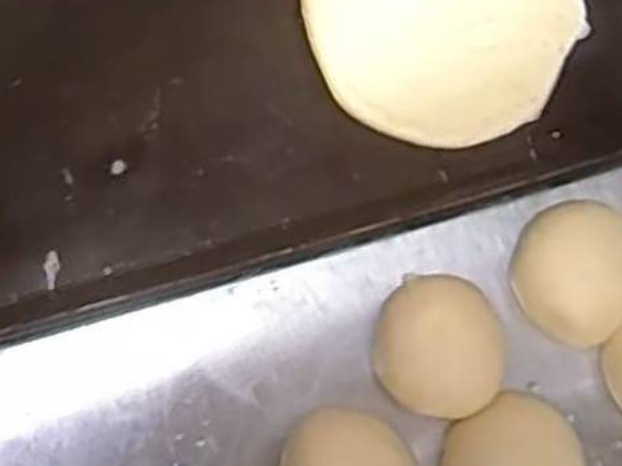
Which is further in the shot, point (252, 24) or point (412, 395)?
point (252, 24)

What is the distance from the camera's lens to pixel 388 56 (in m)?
0.510

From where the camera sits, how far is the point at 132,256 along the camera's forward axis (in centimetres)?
47.2

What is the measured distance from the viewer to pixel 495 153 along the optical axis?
51.3cm

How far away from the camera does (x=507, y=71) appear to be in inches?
20.30

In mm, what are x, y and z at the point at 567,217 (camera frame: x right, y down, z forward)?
(120, -8, 485)

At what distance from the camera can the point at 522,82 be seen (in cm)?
51.3

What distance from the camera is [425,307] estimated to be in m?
0.457

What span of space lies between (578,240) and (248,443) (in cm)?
17.9

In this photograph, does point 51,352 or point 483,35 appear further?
point 483,35

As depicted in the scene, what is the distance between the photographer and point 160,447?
462 mm

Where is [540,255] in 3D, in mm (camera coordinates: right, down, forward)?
(105, 10, 478)

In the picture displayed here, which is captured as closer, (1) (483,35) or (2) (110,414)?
(2) (110,414)

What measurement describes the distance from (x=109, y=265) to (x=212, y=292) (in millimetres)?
52

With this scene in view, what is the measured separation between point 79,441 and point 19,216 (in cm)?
11.1

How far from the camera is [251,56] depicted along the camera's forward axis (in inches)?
19.74

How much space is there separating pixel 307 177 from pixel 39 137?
0.136 meters

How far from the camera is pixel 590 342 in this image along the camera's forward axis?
489 mm

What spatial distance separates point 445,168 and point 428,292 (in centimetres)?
7.3

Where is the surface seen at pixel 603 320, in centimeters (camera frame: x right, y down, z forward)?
(13.4, 4.0, 48.1)

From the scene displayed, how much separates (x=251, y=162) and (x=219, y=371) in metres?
0.104
